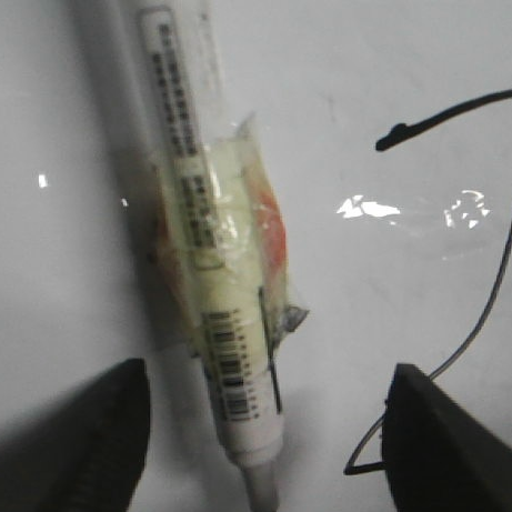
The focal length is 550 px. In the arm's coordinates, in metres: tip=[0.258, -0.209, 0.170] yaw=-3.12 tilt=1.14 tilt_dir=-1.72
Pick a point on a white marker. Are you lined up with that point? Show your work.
White marker: pixel (210, 257)
Spot straight below the gripper: (269, 400)
Error right in the image ≈ -0.024 m
Error up in the image ≈ 0.011 m
Image right, in the arm's axes = (cos(yaw), sin(yaw)) = (cos(-3.12), sin(-3.12)) = (-1.000, -0.022)
Image up, in the arm's axes = (-sin(yaw), cos(yaw)) = (0.022, -1.000)
Move = error right * image right + error up * image up = -0.024 * (-1.000, -0.022) + 0.011 * (0.022, -1.000) = (0.024, -0.010) m
Goal = tip + move = (0.258, -0.209) + (0.024, -0.010) = (0.282, -0.219) m
Distance to move = sqrt(0.024^2 + (-0.010)^2) = 0.026 m
Lined up (within 0.02 m)? 0.026 >= 0.02, so no
